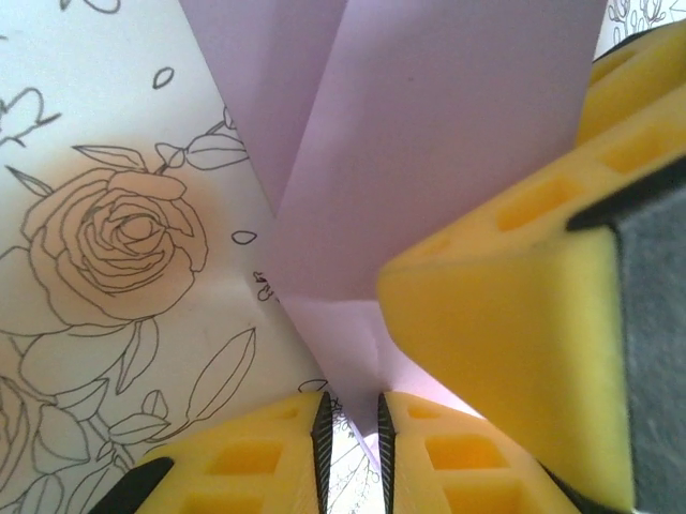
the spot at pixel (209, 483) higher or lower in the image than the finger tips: Lower
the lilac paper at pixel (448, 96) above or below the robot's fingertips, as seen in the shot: Above
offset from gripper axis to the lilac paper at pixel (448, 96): Right 2 cm, up 7 cm
